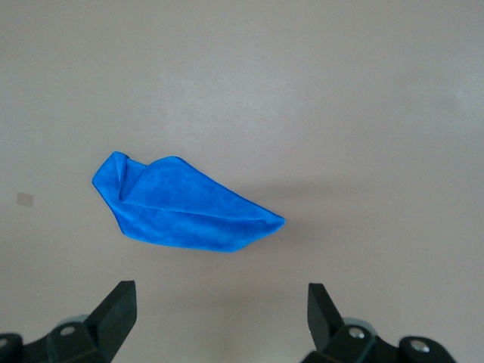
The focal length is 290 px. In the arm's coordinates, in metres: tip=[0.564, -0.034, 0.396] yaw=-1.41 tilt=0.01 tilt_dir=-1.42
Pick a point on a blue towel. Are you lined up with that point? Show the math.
Blue towel: pixel (165, 203)
Spot straight below the gripper: (233, 189)
Offset right in the image ≈ -0.128 m
Offset up in the image ≈ -0.024 m
Image right, in the arm's axes = (cos(yaw), sin(yaw)) = (cos(-1.41), sin(-1.41)) = (0.160, -0.987)
Image up, in the arm's axes = (-sin(yaw), cos(yaw)) = (0.987, 0.160)
Move = offset right * image right + offset up * image up = -0.128 * (0.160, -0.987) + (-0.024) * (0.987, 0.160) = (-0.044, 0.122) m
Goal = tip + move = (0.564, -0.034) + (-0.044, 0.122) = (0.520, 0.088) m
Length of the move = sqrt((-0.044)^2 + 0.122^2) = 0.130 m
Lined up (within 0.02 m)? 0.130 >= 0.02, so no
